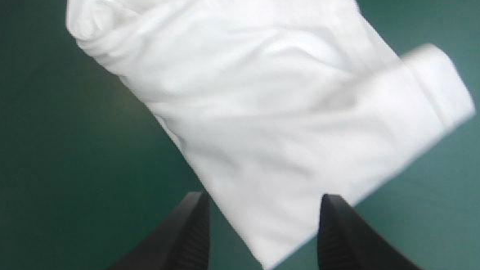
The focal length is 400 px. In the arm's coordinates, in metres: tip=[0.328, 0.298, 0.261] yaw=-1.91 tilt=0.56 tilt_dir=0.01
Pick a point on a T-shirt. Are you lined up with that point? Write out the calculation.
T-shirt: pixel (260, 95)
Going straight down, the gripper lands at: (307, 201)
Gap right in the image ≈ -0.033 m
Gap up in the image ≈ 0.072 m
Image right, in the arm's axes = (cos(yaw), sin(yaw)) = (cos(-1.91), sin(-1.91)) = (-0.333, -0.943)
Image up, in the arm's axes = (-sin(yaw), cos(yaw)) = (0.943, -0.333)
Move = gap right × image right + gap up × image up = -0.033 × (-0.333, -0.943) + 0.072 × (0.943, -0.333) = (0.079, 0.007) m
Goal = tip + move = (0.328, 0.298) + (0.079, 0.007) = (0.407, 0.305) m
Length of the move = √(0.079² + 0.007²) = 0.079 m
Lined up (within 0.02 m)? 0.079 ≥ 0.02, so no
